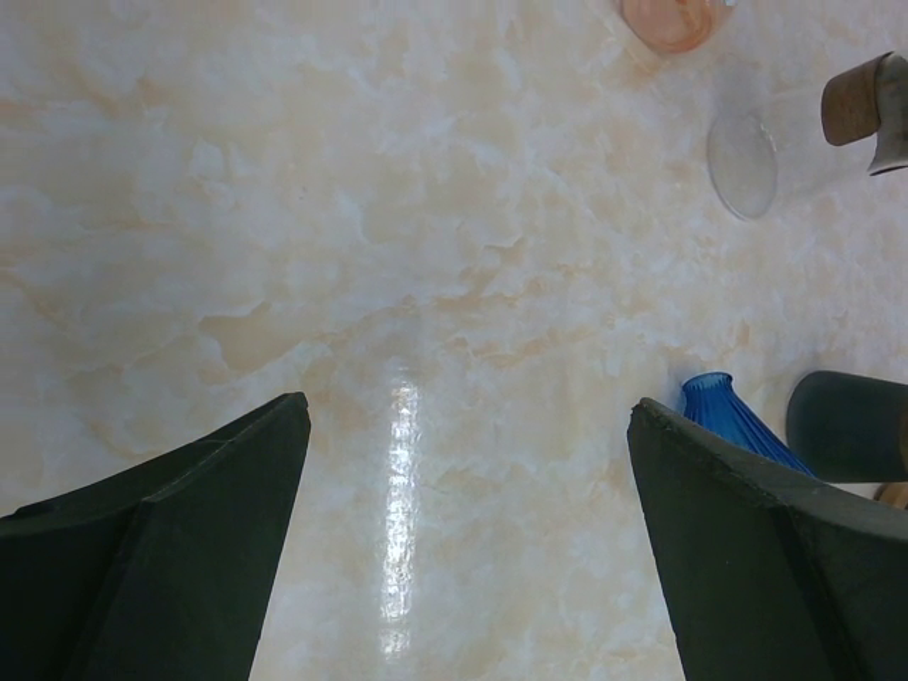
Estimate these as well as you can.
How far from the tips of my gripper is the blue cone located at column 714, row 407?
About 26.1cm.
